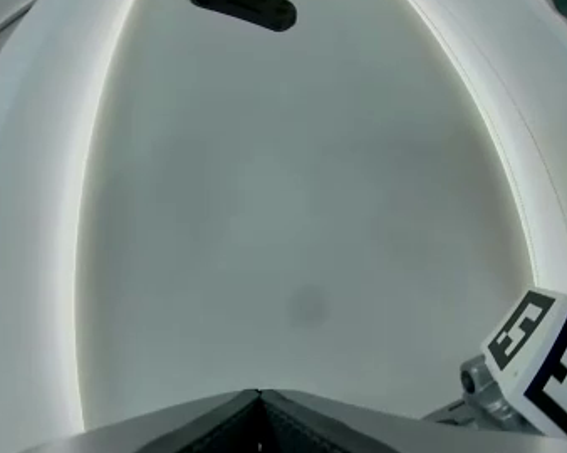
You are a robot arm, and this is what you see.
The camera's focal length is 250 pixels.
Question: Which one is more in the foreground, the surface at (x=89, y=391) or the surface at (x=49, y=432)?
Answer: surface at (x=49, y=432)

Question: Depth estimate for the surface at (x=426, y=217), please. In centimetres, please. No need to be exact.
Answer: 35

Question: Straight-line distance, the surface at (x=182, y=259) to the surface at (x=426, y=217)? In centimetres, please. No need to be exact.
Answer: 36

Question: Estimate the distance from the camera to the surface at (x=141, y=240). In centimetres, please. No need to be exact.
Answer: 35

